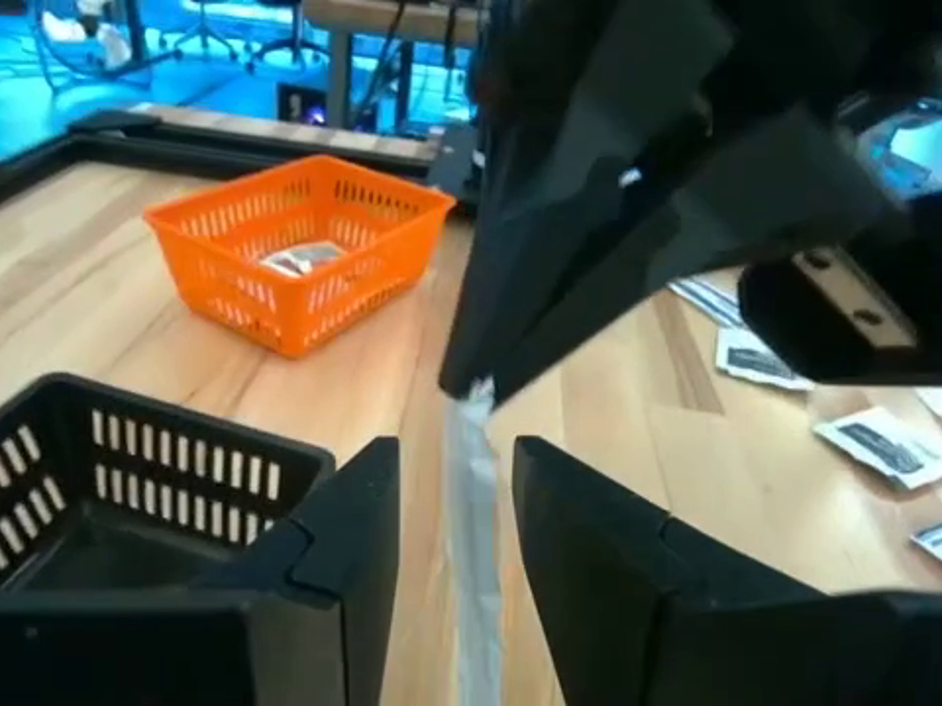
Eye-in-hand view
**Question:** Find the gripper displacement, left-right and up-down in the camera view, that aligns it with the orange basket located at (316, 199).
**Answer:** left: 7.3cm; up: 0.8cm

**Question:** fingertips—the small white packet located at (915, 457) distance?
**Answer:** 33.3cm

**Question:** In the direction the fingers point, how far is the orange basket located at (316, 199) ahead of the jaws?
**Answer:** 36.8cm

